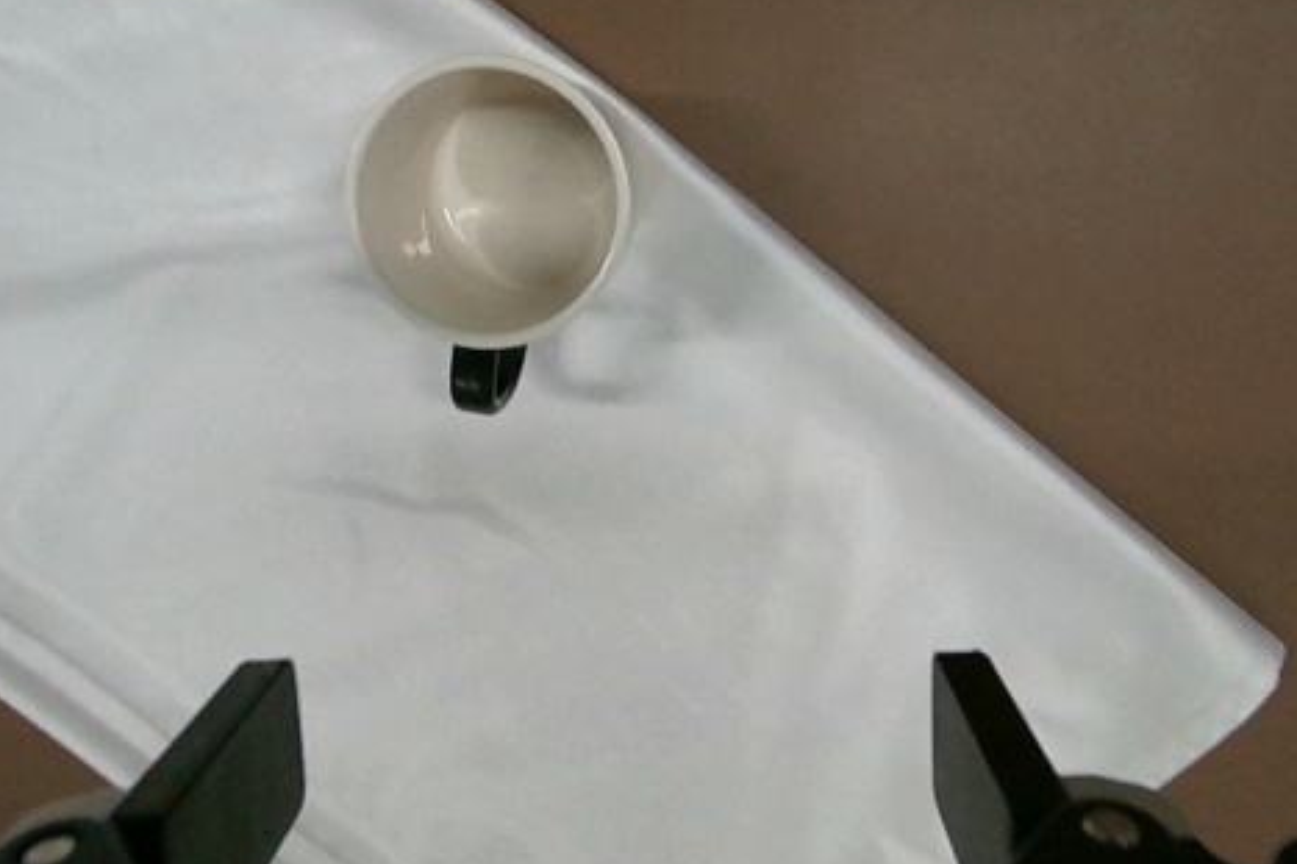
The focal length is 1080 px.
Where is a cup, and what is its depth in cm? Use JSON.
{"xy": [490, 176], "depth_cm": 36.2}
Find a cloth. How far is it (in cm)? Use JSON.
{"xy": [612, 629], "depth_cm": 38.1}
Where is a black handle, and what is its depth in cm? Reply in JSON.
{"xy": [481, 373], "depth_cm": 35.7}
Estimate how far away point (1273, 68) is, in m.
0.350
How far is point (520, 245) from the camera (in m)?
0.364
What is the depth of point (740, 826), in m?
0.384
